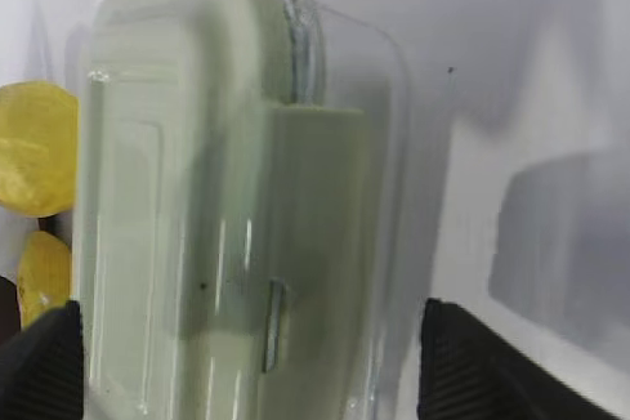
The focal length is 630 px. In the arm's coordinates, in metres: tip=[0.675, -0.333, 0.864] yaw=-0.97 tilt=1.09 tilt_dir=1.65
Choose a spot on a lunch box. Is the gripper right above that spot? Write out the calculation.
Lunch box: pixel (226, 260)
Where the gripper would land: (256, 341)
Error right in the image ≈ -0.004 m
Error up in the image ≈ 0.016 m
Image right, in the arm's axes = (cos(yaw), sin(yaw)) = (cos(-0.97), sin(-0.97)) = (0.565, -0.825)
Image up, in the arm's axes = (-sin(yaw), cos(yaw)) = (0.825, 0.565)
Move = error right · image right + error up · image up = -0.004 · (0.565, -0.825) + 0.016 · (0.825, 0.565) = (0.011, 0.012) m
Goal = tip + move = (0.675, -0.333) + (0.011, 0.012) = (0.686, -0.321) m
Length of the move = √(0.011² + 0.012²) = 0.016 m
Lined up (within 0.02 m)? 0.016 < 0.02, so yes
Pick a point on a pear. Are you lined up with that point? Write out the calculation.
Pear: pixel (7, 161)
Where the gripper would land: (256, 341)
Error right in the image ≈ -0.236 m
Error up in the image ≈ 0.056 m
Image right, in the arm's axes = (cos(yaw), sin(yaw)) = (cos(-0.97), sin(-0.97)) = (0.565, -0.825)
Image up, in the arm's axes = (-sin(yaw), cos(yaw)) = (0.825, 0.565)
Move = error right · image right + error up · image up = -0.236 · (0.565, -0.825) + 0.056 · (0.825, 0.565) = (-0.087, 0.226) m
Goal = tip + move = (0.675, -0.333) + (-0.087, 0.226) = (0.588, -0.107) m
Length of the move = √((-0.087)² + 0.226²) = 0.242 m
Lined up (within 0.02 m)? 0.242 ≥ 0.02, so no
